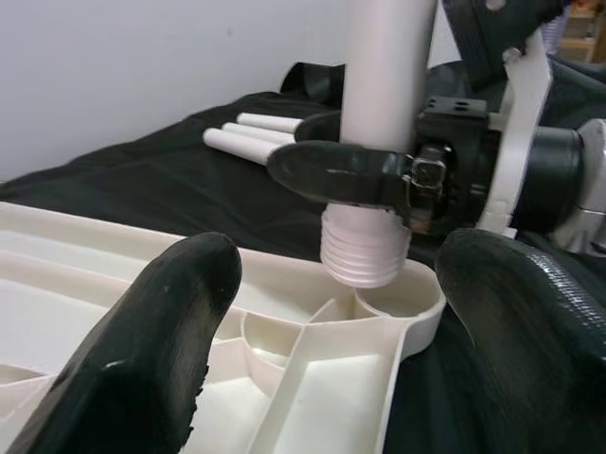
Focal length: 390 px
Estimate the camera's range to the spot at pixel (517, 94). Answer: ~5.5 inches.
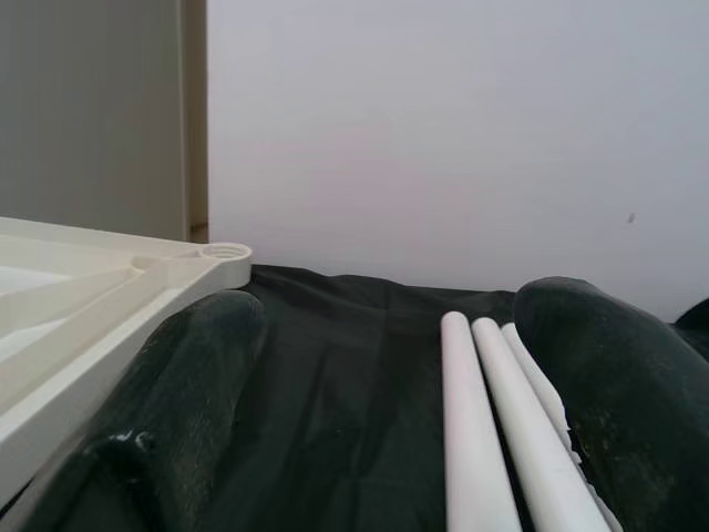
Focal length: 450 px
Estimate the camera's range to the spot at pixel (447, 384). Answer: ~12.1 inches.
